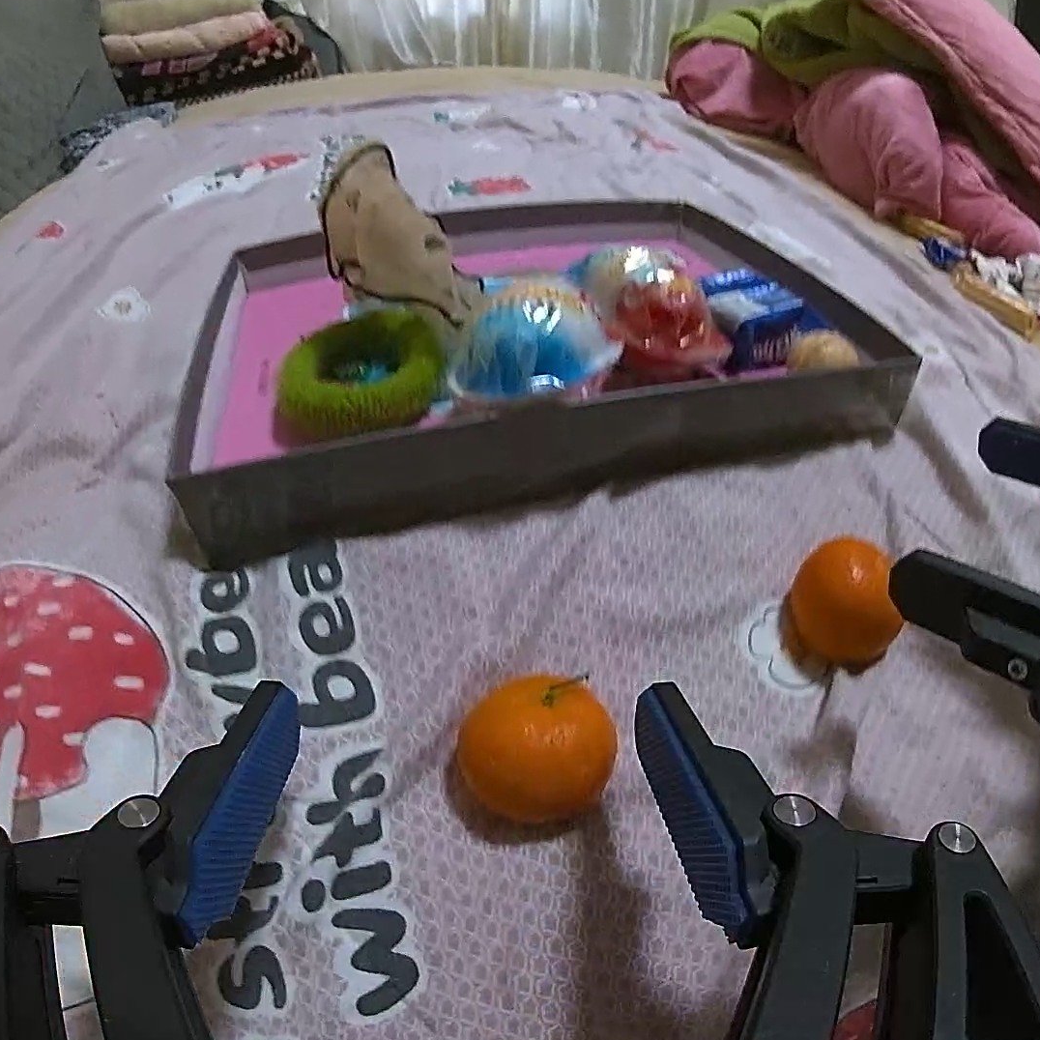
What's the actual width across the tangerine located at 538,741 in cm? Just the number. 3.7
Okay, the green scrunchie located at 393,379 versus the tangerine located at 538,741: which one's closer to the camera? tangerine
